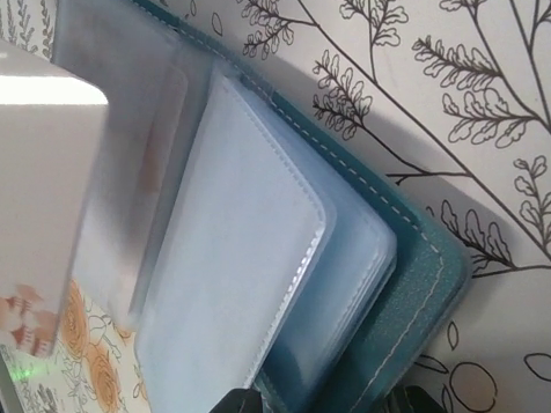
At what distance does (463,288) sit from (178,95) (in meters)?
0.081

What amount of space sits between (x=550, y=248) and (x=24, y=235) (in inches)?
4.25

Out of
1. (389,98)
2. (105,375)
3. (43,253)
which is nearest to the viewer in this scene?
(389,98)

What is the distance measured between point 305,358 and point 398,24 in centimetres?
6.4

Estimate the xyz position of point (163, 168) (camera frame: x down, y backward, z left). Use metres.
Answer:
(-0.009, -0.131, 0.028)

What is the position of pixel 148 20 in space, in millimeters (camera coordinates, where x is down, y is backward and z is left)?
(-47, -133, 32)

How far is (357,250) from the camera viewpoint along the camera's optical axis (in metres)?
0.083

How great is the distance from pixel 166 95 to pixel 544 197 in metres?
0.092

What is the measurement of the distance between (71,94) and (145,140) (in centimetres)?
3.7

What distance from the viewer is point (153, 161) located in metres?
0.134

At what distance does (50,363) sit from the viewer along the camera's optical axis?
10.53 inches

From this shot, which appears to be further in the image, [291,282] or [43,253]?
[43,253]

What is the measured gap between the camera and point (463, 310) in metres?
0.083

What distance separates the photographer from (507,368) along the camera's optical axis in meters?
0.077

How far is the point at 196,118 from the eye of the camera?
125 millimetres

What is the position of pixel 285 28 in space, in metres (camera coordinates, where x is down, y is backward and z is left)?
(-0.040, -0.114, -0.003)

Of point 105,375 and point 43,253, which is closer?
point 43,253

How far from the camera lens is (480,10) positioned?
7.9 centimetres

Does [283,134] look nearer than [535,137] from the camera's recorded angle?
No

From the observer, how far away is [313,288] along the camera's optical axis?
9.1cm

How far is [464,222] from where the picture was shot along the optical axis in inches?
3.23

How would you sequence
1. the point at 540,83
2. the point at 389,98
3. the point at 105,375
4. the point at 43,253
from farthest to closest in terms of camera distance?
the point at 105,375 > the point at 43,253 > the point at 389,98 > the point at 540,83
